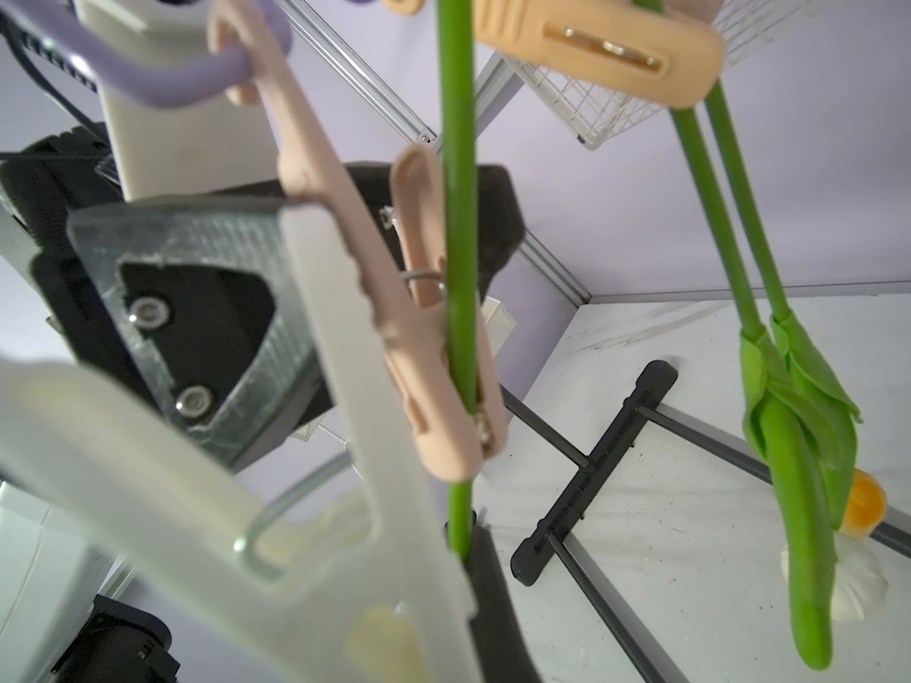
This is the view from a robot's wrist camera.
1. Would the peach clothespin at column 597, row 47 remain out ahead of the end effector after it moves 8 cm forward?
no
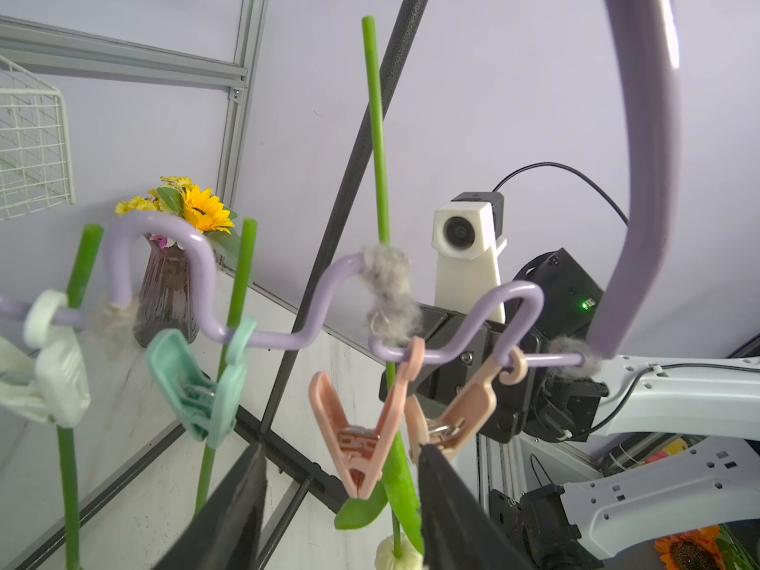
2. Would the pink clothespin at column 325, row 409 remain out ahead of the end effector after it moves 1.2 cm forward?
yes
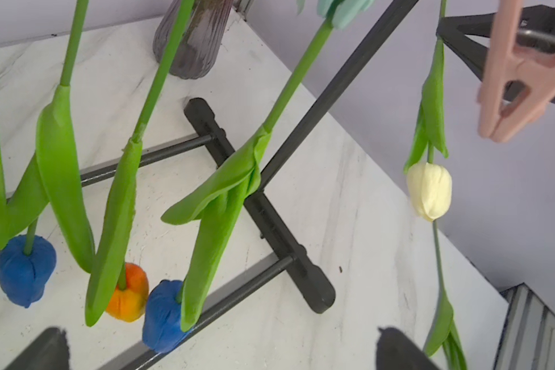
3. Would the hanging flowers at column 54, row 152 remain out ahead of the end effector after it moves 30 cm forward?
no
